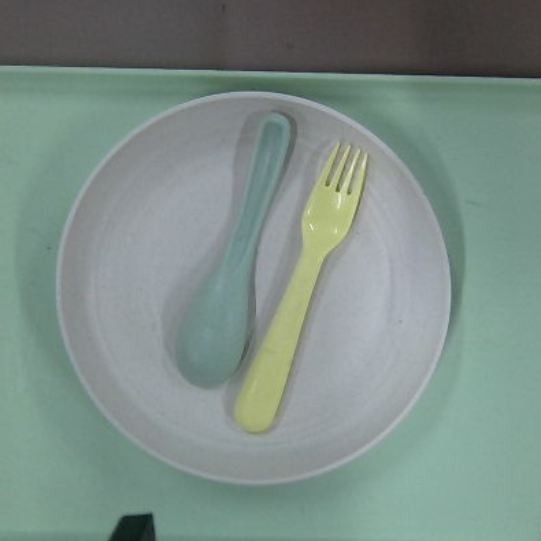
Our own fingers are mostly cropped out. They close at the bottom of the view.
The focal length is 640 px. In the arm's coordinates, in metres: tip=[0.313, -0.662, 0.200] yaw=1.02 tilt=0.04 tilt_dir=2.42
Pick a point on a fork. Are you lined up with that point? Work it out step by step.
Fork: at (330, 208)
Going straight down, the gripper lands at: (321, 383)
Offset right in the picture ≈ 0.007 m
Offset up in the picture ≈ 0.094 m
Picture right, in the arm's axes = (cos(yaw), sin(yaw)) = (cos(1.02), sin(1.02)) = (0.523, 0.852)
Picture up, in the arm's axes = (-sin(yaw), cos(yaw)) = (-0.852, 0.523)
Move = offset right × picture right + offset up × picture up = 0.007 × (0.523, 0.852) + 0.094 × (-0.852, 0.523) = (-0.076, 0.055) m
Target = tip + move = (0.313, -0.662) + (-0.076, 0.055) = (0.237, -0.607) m
Length of the move = √((-0.076)² + 0.055²) = 0.094 m
Lined up (within 0.02 m)? 0.094 ≥ 0.02, so no
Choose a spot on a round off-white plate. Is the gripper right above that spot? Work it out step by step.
Round off-white plate: at (154, 212)
Going straight down, the gripper lands at: (321, 383)
Offset right in the picture ≈ -0.086 m
Offset up in the picture ≈ 0.095 m
Picture right, in the arm's axes = (cos(yaw), sin(yaw)) = (cos(1.02), sin(1.02)) = (0.523, 0.852)
Picture up, in the arm's axes = (-sin(yaw), cos(yaw)) = (-0.852, 0.523)
Move = offset right × picture right + offset up × picture up = -0.086 × (0.523, 0.852) + 0.095 × (-0.852, 0.523) = (-0.126, -0.024) m
Target = tip + move = (0.313, -0.662) + (-0.126, -0.024) = (0.187, -0.686) m
Length of the move = √((-0.126)² + (-0.024)²) = 0.128 m
Lined up (within 0.02 m)? 0.128 ≥ 0.02, so no
